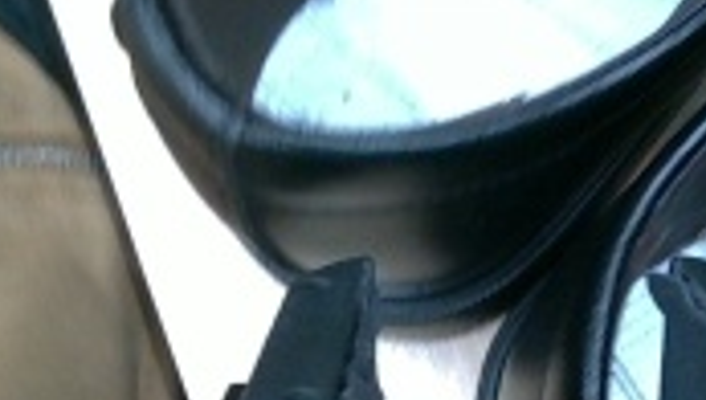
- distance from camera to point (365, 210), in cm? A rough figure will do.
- 10 cm
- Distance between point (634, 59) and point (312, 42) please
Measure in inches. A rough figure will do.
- 3 in
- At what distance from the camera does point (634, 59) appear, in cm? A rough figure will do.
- 11 cm
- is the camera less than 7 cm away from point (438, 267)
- no
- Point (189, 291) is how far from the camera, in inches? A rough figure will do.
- 8 in
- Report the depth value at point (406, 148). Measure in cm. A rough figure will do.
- 10 cm
